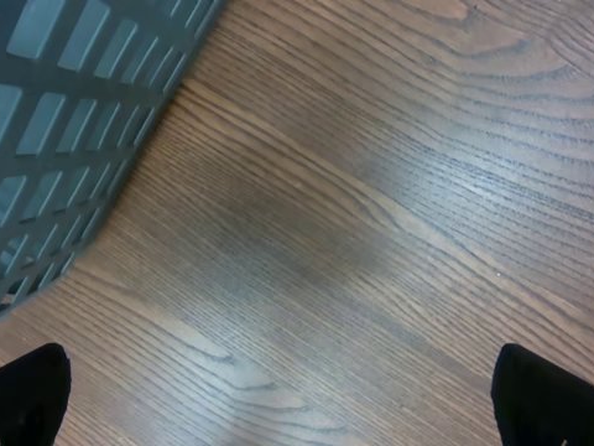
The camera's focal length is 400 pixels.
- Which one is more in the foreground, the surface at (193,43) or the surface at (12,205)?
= surface at (12,205)
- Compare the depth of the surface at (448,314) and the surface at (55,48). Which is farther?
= surface at (448,314)
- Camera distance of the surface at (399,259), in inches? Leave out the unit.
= 11.0
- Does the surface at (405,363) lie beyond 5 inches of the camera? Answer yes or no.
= yes
